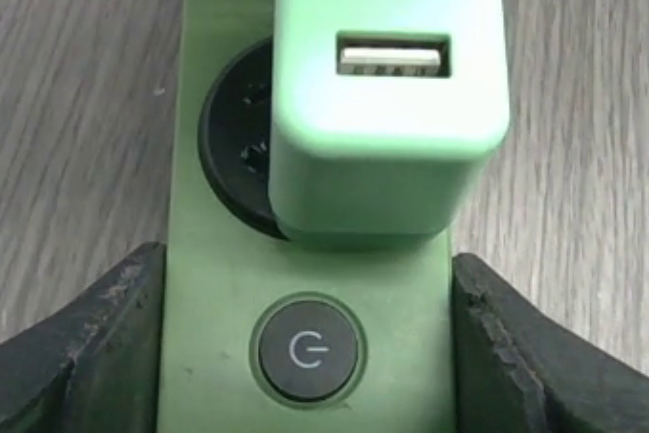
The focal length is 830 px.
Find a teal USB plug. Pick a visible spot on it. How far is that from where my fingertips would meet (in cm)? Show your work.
Where the fingertips would meet: at (303, 269), depth ≈ 14.9 cm
Teal USB plug: at (387, 16), depth ≈ 9.4 cm
Ahead = object depth - fingertip depth = 9.4 - 14.9 = -5.5 cm
Right of the fingertips ≈ 1.0 cm
Down from the fingertips ≈ -3.5 cm
Distance = √(ahead² + right² + down²) = √((-5.5)² + 1.0² + (-3.5)²) = 6.6 cm
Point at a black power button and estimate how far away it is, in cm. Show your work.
Location: (309, 336)
Edge pixels: (257, 351), (357, 351)
Apparent size = 357 - 257 = 100 px
True size ≈ 1.5 cm
Distance from the camera = focal length × true size / apparent size = 830 × 1.5 / 100 = 12.4 cm
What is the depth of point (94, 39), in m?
0.186
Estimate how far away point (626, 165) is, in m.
0.179
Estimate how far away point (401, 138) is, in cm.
9.1
